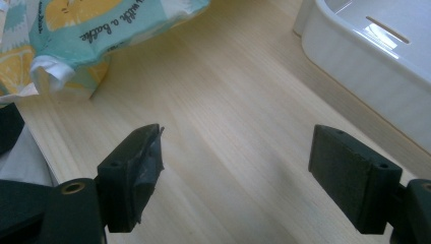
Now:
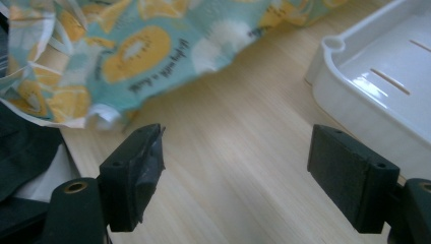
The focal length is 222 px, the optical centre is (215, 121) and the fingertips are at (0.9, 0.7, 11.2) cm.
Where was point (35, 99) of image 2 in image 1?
out of view
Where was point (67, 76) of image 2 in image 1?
[9, 37]
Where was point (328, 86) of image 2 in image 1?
[319, 33]
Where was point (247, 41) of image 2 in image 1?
out of view
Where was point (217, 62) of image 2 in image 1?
[192, 4]
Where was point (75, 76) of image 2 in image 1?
[17, 35]
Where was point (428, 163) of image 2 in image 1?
[430, 111]
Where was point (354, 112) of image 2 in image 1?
[348, 61]
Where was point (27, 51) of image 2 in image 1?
out of view
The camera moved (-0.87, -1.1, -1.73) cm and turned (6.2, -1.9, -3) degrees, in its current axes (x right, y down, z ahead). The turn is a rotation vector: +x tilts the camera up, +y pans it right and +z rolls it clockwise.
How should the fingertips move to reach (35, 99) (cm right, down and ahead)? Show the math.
Match in image 1: out of view, so can't triangulate
Estimated depth ≈ 15.1 cm
Right of the camera ≈ -12.4 cm
Down from the camera ≈ -1.6 cm
From the fingertips = (right, down, depth) - fingertips = (-12.4, -1.6, 15.1) - (0.9, 0.7, 11.2) = (-13.3, -2.3, 3.9) cm
Between the fingers? no
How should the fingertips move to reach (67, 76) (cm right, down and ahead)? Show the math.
Match in image 1: (9, 37)
Lens distortion: small
With the camera's turn undone = (9, 37) rotated by (-6.2, 1.9, 3) degrees = (33, 56)
Disparity in x = 33 - 67 = -34 px
Pixels from centre = 33 - 215 = -182 px
Depth = (focal length · move right - pixels from centre · move ahead) / disparity = (222 · (-0.87) - (-182) · (-1.73)) / (-34) = (-193.14 - 314.86) / (-34) = -508 / (-34) = 14.9 cm
Right of the camera = (x - centre x) · depth / focal length = (67 - 215) · 14.9 / 222 = -9.9 cm
Down from the camera = (y - centre y) · depth / focal length = (76 - 121) · 14.9 / 222 = -3.0 cm
From the fingertips = (right, down, depth) - fingertips = (-9.9, -3.0, 14.9) - (0.9, 0.7, 11.2) = (-10.8, -3.7, 3.7) cm
Between the fingers? no
